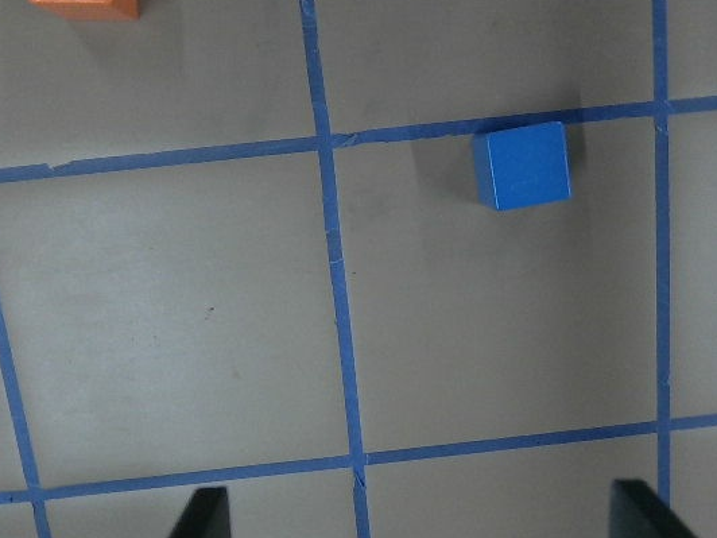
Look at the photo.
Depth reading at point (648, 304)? 46.2 centimeters.
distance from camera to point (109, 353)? 46.0 centimeters.
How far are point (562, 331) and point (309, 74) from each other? 26.0 centimeters.
